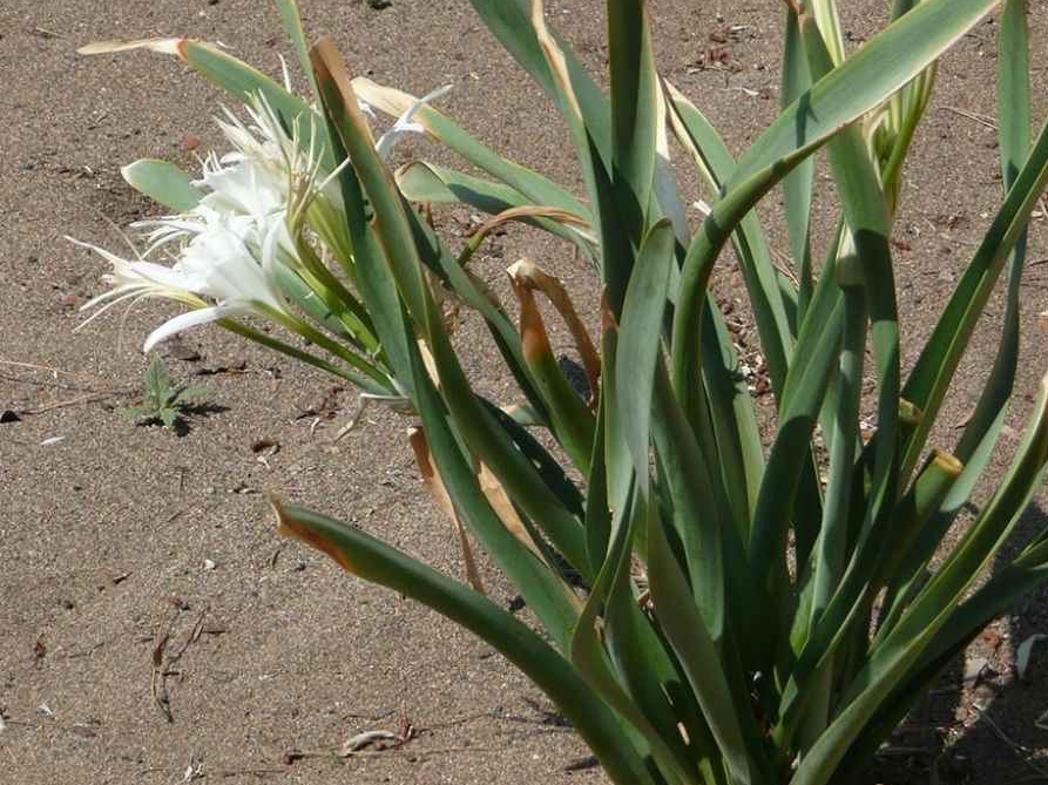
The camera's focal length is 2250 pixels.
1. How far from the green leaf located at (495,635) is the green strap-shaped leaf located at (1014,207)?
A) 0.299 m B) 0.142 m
A
